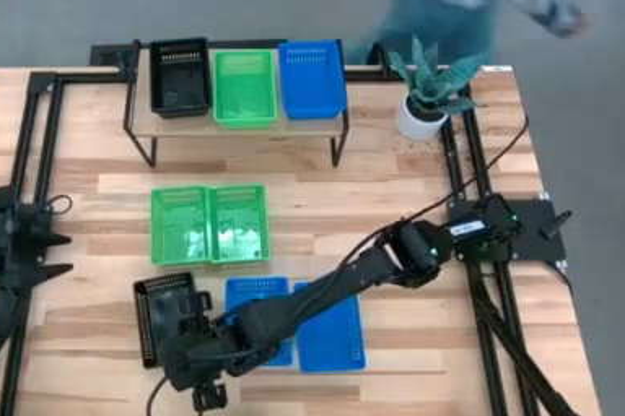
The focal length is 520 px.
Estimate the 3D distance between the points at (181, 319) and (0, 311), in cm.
32.4
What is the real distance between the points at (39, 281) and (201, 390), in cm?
30.6
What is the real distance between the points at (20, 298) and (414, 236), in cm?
53.6
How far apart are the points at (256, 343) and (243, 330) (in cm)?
2.6
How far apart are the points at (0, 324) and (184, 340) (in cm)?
27.8
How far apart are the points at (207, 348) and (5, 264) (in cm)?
28.3
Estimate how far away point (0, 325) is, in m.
0.61
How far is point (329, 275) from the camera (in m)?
0.70
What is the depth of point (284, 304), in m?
0.70
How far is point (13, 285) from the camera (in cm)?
63.1
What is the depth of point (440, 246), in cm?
75.2
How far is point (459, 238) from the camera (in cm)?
80.1
